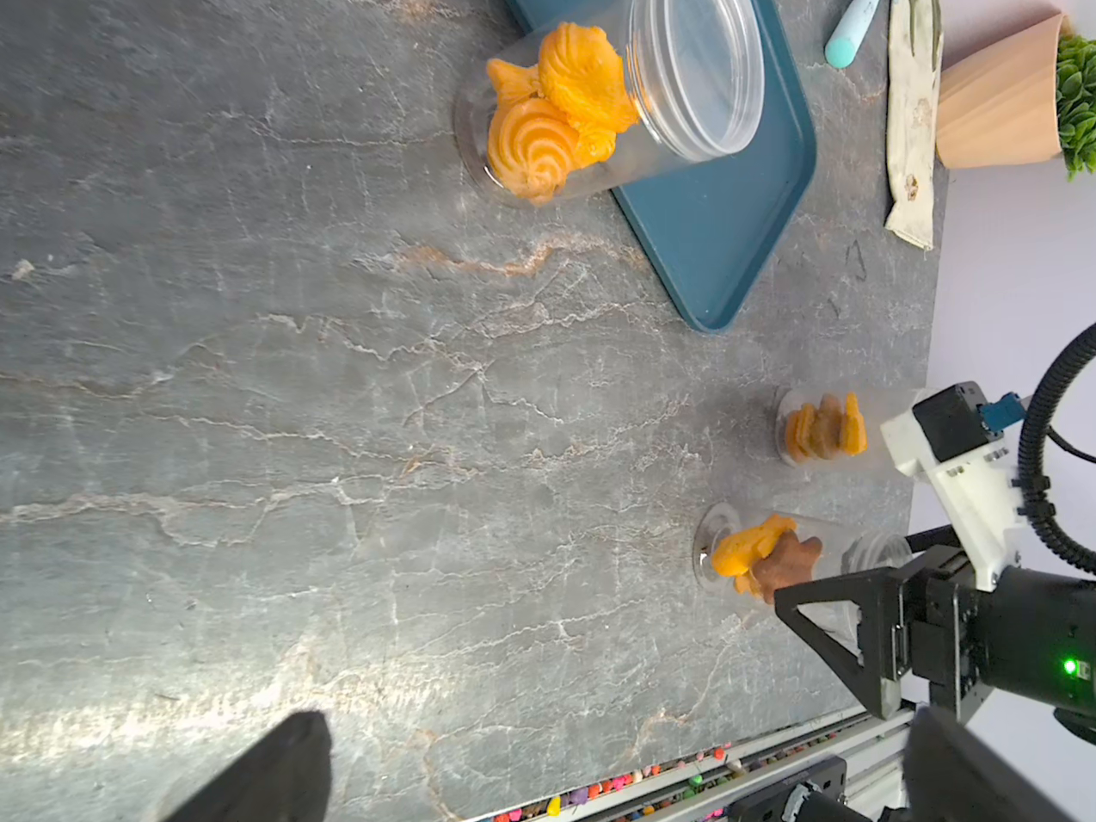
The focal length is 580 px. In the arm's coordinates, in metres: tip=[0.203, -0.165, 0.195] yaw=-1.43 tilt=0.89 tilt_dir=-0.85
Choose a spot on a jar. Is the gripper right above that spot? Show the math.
Jar: pixel (621, 95)
Spot straight below the gripper: (266, 551)
Offset right in the picture ≈ 0.091 m
Offset up in the picture ≈ 0.156 m
Picture right, in the arm's axes = (cos(yaw), sin(yaw)) = (cos(-1.43), sin(-1.43)) = (0.140, -0.990)
Picture up, in the arm's axes = (-sin(yaw), cos(yaw)) = (0.990, 0.140)
Move = offset right · picture right + offset up · picture up = 0.091 · (0.140, -0.990) + 0.156 · (0.990, 0.140) = (0.167, -0.068) m
New position = tip + move = (0.203, -0.165) + (0.167, -0.068) = (0.370, -0.233) m
Length of the move = √(0.167² + (-0.068)²) = 0.180 m
Lined up (within 0.02 m)? 0.180 ≥ 0.02, so no
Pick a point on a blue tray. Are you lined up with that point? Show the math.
Blue tray: pixel (707, 213)
Spot straight below the gripper: (266, 551)
Offset right in the picture ≈ 0.260 m
Offset up in the picture ≈ 0.168 m
Picture right, in the arm's axes = (cos(yaw), sin(yaw)) = (cos(-1.43), sin(-1.43)) = (0.140, -0.990)
Picture up, in the arm's axes = (-sin(yaw), cos(yaw)) = (0.990, 0.140)
Move = offset right · picture right + offset up · picture up = 0.260 · (0.140, -0.990) + 0.168 · (0.990, 0.140) = (0.203, -0.234) m
New position = tip + move = (0.203, -0.165) + (0.203, -0.234) = (0.406, -0.399) m
Length of the move = √(0.203² + (-0.234)²) = 0.310 m
Lined up (within 0.02 m)? 0.310 ≥ 0.02, so no
